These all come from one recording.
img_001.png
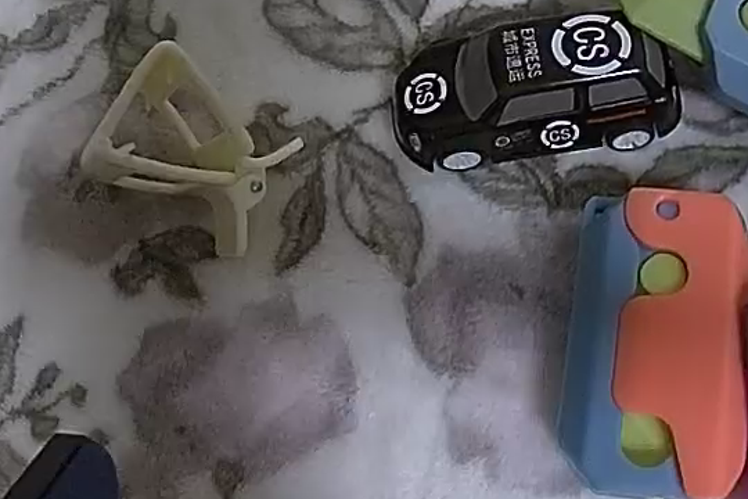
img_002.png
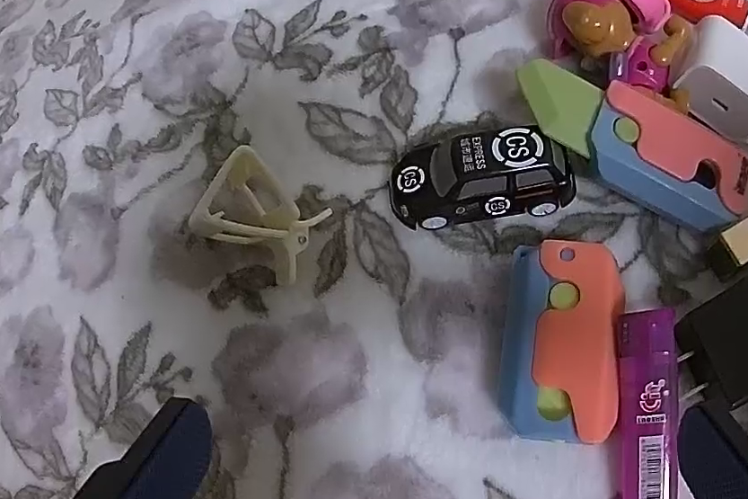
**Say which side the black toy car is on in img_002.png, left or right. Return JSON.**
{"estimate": "right"}

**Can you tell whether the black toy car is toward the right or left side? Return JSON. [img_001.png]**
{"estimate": "right"}

